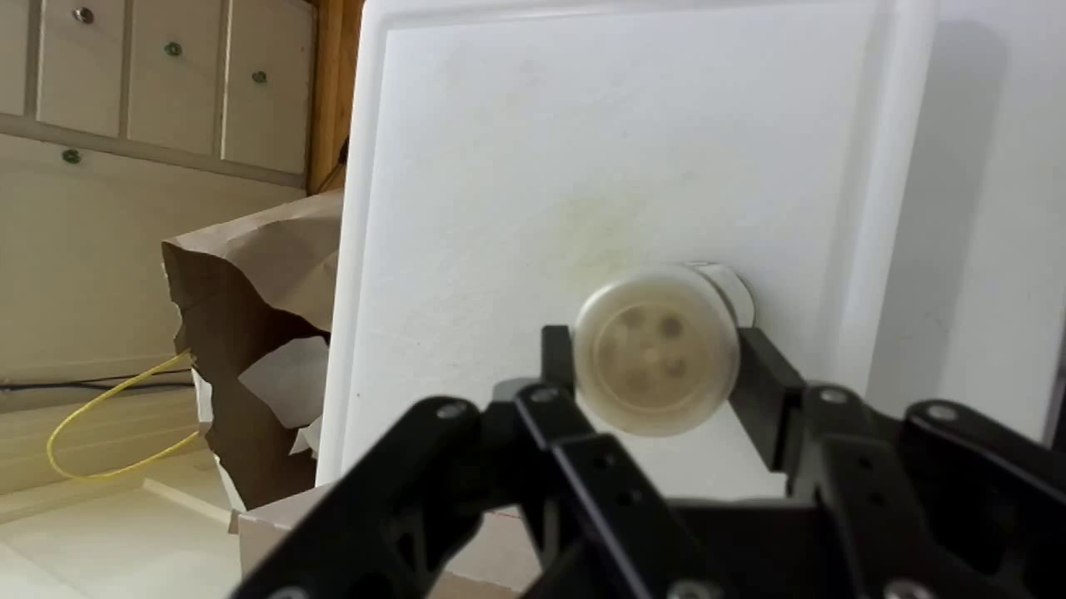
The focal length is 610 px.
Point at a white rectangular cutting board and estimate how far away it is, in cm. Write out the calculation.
Pixel: (597, 138)
Edges: (342, 240), (893, 240)
Size in pixels = 893 - 342 = 551 px
Real size ≈ 28.3 cm
Distance from the camera = focal length * real size / size in pixels = 610 * 28.3 / 551 = 31.3 cm
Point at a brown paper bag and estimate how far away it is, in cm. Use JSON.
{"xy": [253, 264], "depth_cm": 52.2}
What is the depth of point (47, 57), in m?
1.207
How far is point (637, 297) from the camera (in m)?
0.163
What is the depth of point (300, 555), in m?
0.083
